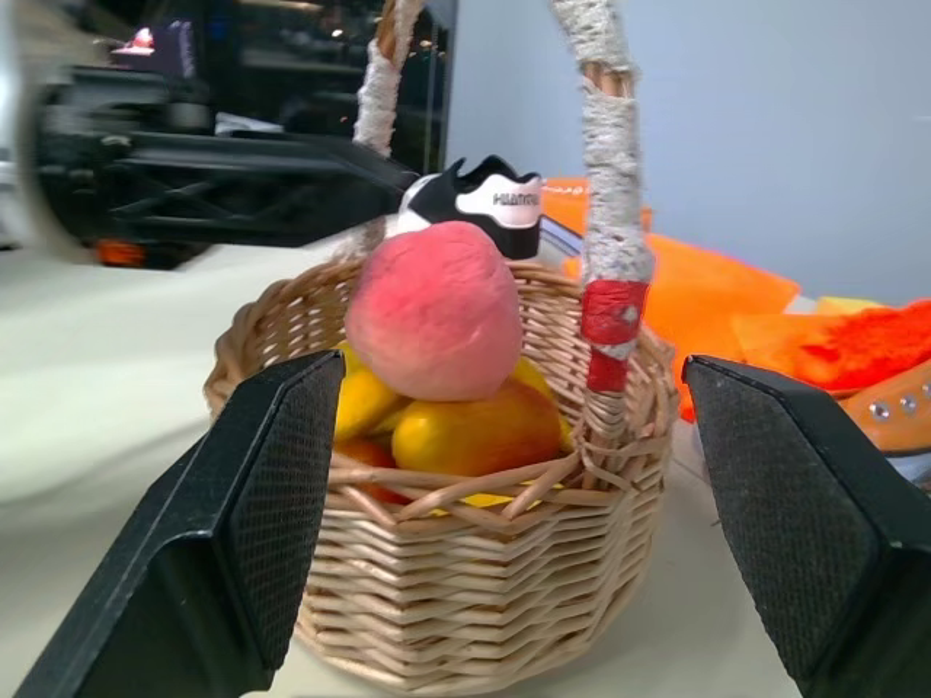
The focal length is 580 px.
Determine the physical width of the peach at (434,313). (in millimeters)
I'd estimate 64 millimeters.

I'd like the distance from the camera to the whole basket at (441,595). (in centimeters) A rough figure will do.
I'd say 17 centimeters.

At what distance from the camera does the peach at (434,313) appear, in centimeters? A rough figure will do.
Depth: 20 centimeters.

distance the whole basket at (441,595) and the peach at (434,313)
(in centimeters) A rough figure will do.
roughly 9 centimeters

